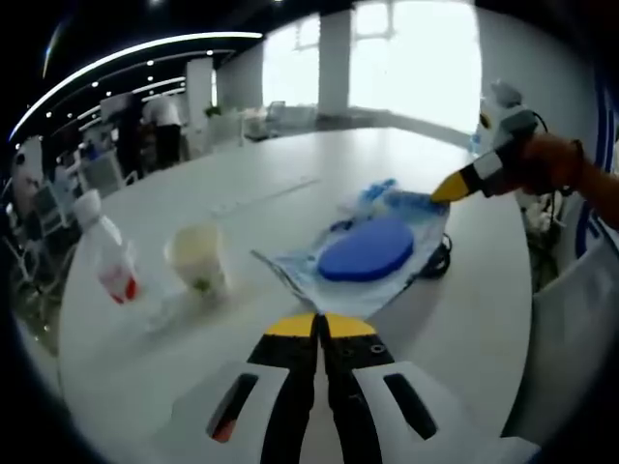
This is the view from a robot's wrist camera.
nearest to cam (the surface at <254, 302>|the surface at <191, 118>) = the surface at <254, 302>
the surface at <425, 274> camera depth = 10.2 in
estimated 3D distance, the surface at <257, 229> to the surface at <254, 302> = 6.0 in
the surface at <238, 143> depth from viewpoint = 77.0 in
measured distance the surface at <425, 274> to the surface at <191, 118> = 221.4 in
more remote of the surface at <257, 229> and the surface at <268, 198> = the surface at <268, 198>
